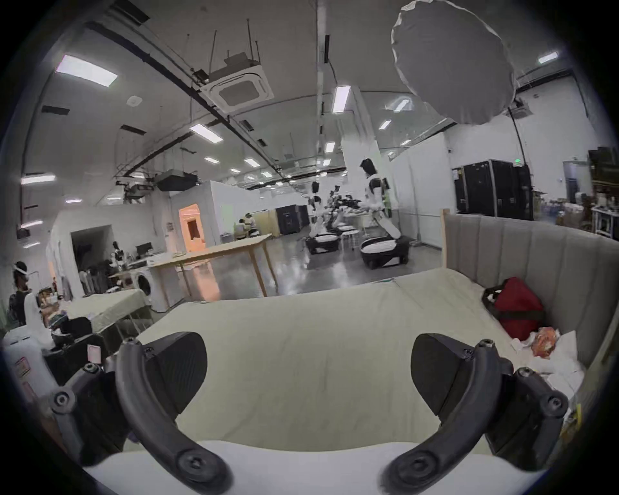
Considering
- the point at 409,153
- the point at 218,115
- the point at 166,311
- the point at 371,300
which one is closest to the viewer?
the point at 371,300

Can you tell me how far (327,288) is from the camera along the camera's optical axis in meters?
2.253

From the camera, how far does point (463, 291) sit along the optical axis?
0.665m

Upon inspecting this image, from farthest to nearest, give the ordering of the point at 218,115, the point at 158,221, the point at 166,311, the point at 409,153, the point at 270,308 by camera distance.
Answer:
the point at 158,221
the point at 218,115
the point at 409,153
the point at 166,311
the point at 270,308

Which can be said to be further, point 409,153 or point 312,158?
point 312,158

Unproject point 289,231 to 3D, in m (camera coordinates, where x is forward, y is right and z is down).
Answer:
(8.185, -0.881, -0.731)

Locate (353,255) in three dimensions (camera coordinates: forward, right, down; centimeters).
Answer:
(336.9, 83.2, 14.9)

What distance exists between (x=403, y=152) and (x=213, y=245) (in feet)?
22.999

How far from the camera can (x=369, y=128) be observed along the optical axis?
16.451ft

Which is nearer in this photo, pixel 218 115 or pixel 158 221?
pixel 218 115

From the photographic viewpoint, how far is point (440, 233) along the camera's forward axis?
2422 millimetres

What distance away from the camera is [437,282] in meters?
0.836

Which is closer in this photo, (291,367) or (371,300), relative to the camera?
(291,367)

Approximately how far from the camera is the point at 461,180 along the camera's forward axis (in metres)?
3.054

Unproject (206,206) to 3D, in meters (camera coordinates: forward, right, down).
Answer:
(6.411, -4.104, -1.655)

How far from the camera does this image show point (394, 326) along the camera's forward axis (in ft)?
2.060

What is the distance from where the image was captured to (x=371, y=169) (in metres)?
2.328

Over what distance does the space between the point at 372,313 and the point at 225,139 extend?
8423mm

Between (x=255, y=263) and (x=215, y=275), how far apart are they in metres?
2.747

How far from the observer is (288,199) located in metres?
8.105

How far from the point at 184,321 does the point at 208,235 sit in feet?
21.793

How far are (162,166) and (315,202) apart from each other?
6951mm

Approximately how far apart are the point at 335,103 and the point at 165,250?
25.562 ft
